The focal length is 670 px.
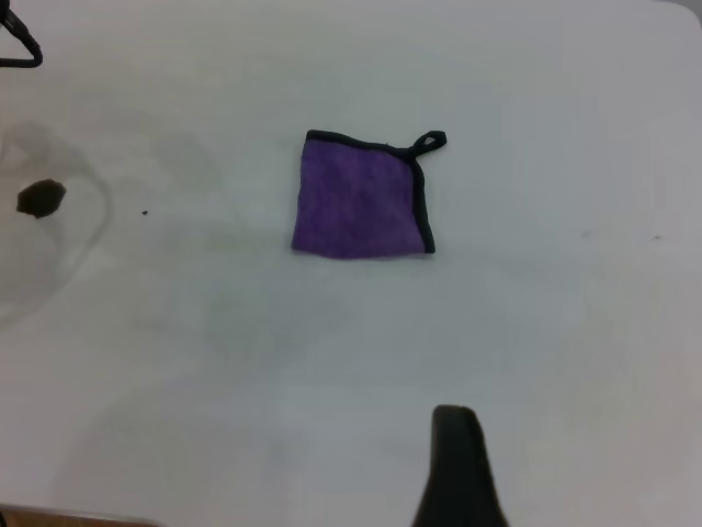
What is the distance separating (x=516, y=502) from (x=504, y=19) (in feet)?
1.574

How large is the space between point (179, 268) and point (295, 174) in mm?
132

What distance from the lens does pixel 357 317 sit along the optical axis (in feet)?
1.699

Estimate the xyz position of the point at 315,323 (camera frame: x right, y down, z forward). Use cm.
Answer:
(-2.3, 4.2, 51.5)

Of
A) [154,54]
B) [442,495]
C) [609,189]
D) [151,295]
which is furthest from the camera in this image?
[154,54]

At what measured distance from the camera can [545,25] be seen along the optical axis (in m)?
0.685

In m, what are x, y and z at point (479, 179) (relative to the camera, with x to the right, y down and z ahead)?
(0.118, -0.079, 0.587)

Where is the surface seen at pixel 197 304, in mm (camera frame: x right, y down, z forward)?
(-115, 28, 523)

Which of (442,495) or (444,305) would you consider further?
(444,305)

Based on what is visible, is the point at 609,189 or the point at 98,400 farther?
the point at 609,189

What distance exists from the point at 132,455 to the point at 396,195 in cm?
28.7

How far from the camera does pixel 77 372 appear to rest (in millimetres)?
495

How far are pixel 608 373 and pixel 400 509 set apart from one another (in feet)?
0.604

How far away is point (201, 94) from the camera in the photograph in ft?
2.085

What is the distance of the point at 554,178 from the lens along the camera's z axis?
587 millimetres

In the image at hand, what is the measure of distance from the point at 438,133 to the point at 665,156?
201 millimetres

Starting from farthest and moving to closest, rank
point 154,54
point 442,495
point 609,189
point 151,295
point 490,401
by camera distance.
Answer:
point 154,54
point 609,189
point 151,295
point 490,401
point 442,495

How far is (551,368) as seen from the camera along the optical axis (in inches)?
19.58

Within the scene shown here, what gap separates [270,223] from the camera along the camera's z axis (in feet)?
1.845

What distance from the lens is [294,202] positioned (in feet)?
1.880

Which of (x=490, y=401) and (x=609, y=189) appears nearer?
(x=490, y=401)

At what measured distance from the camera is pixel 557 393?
487 mm

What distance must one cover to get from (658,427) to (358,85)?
15.51 inches
